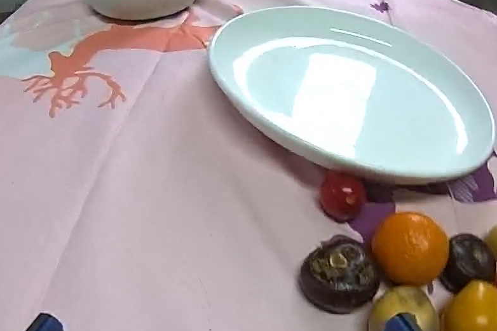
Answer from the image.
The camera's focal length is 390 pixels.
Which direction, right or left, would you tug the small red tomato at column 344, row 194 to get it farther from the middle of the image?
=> right
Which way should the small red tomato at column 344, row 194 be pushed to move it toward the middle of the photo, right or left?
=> left
